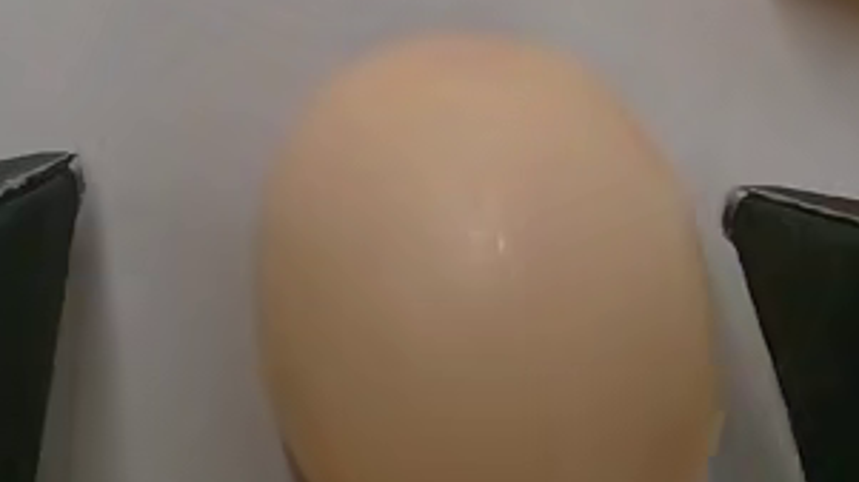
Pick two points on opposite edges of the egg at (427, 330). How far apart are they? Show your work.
True size: about 3.8 cm
Edges: (259, 347), (708, 302)
Size in pixels = sqrt((708 - 259)^2 + (347 - 302)^2) = 451 px
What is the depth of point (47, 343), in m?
0.087
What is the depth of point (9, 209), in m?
0.080
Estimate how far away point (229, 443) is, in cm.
10.3
